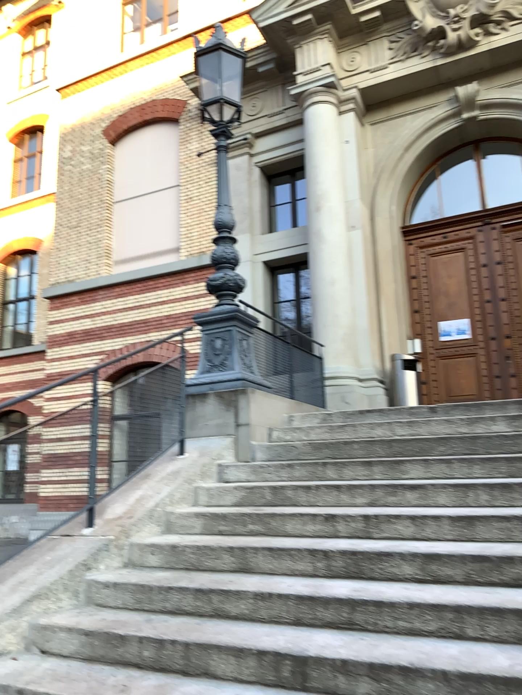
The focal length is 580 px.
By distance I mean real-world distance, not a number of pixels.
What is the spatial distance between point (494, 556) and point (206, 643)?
1.31m

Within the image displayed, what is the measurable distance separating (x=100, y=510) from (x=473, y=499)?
221 cm

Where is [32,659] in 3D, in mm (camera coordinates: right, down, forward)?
(-991, 1396, 2525)

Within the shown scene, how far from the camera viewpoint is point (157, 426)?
4117 millimetres

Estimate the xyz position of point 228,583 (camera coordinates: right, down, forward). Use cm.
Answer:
(-15, 118, 281)

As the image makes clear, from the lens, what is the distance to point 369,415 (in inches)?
196

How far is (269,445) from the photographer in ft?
14.9

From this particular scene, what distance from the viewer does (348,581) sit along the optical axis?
107 inches

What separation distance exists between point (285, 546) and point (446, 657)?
3.65ft

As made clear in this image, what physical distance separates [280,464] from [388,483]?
89cm

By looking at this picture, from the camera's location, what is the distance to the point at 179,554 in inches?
127

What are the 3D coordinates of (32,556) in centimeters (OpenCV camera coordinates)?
(-124, 118, 315)

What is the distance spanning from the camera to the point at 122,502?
3.72 metres

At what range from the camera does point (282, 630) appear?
2.44m

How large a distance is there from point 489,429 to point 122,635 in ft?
8.98

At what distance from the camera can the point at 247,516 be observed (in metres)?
3.45

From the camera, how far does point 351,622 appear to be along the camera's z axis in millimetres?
2393
